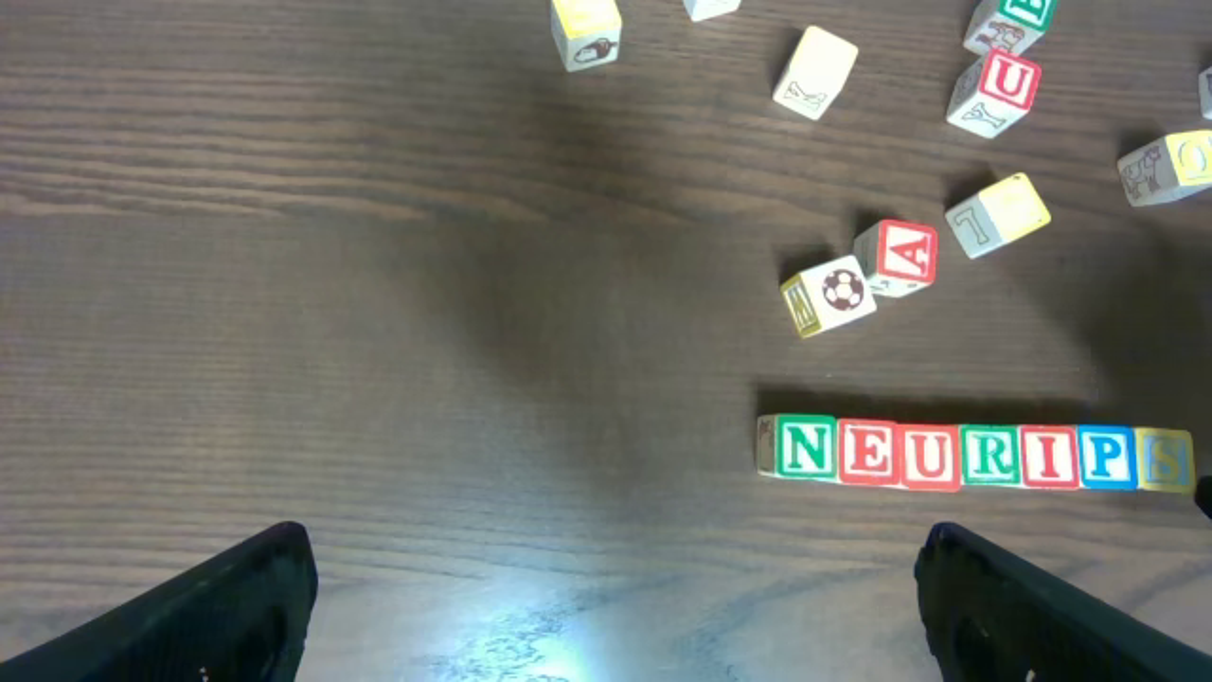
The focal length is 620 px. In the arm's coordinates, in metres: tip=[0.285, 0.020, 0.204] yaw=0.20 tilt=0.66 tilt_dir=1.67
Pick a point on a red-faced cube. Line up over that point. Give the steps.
Red-faced cube: pixel (898, 245)
Going straight down, the gripper lands at: (572, 494)
Offset right in the picture ≈ 0.159 m
Offset up in the picture ≈ 0.123 m
Picture right, in the arm's axes = (cos(yaw), sin(yaw)) = (cos(0.20), sin(0.20)) = (0.980, 0.199)
Picture up, in the arm's axes = (-sin(yaw), cos(yaw)) = (-0.199, 0.980)
Move = offset right · picture right + offset up · picture up = 0.159 · (0.980, 0.199) + 0.123 · (-0.199, 0.980) = (0.131, 0.152) m
New position = tip + move = (0.285, 0.020) + (0.131, 0.152) = (0.416, 0.172) m
Distance to move = √(0.131² + 0.152²) = 0.201 m
Already lined up (within 0.02 m)? 0.201 ≥ 0.02, so no
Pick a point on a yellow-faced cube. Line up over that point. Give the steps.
Yellow-faced cube: pixel (1163, 444)
Going straight down, the gripper lands at: (572, 494)
Offset right in the picture ≈ 0.288 m
Offset up in the picture ≈ 0.026 m
Picture right, in the arm's axes = (cos(yaw), sin(yaw)) = (cos(0.20), sin(0.20)) = (0.980, 0.199)
Picture up, in the arm's axes = (-sin(yaw), cos(yaw)) = (-0.199, 0.980)
Move = offset right · picture right + offset up · picture up = 0.288 · (0.980, 0.199) + 0.026 · (-0.199, 0.980) = (0.277, 0.083) m
New position = tip + move = (0.285, 0.020) + (0.277, 0.083) = (0.562, 0.103) m
Distance to move = √(0.277² + 0.083²) = 0.289 m
Already lined up (within 0.02 m)? 0.289 ≥ 0.02, so no
